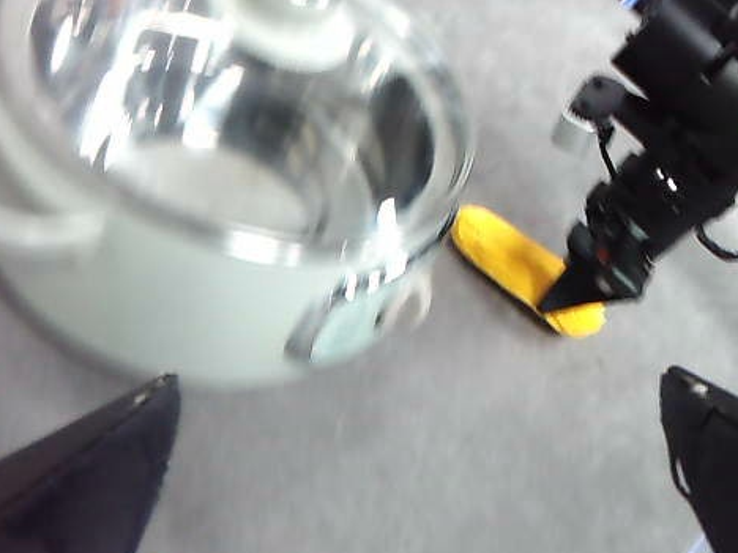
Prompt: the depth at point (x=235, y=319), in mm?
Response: 329 mm.

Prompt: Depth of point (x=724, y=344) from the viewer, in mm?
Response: 604 mm.

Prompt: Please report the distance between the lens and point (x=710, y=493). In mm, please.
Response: 113 mm.

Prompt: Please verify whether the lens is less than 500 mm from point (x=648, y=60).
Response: Yes.

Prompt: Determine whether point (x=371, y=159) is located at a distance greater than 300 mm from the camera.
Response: Yes.

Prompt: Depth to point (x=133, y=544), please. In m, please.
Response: 0.119 m.

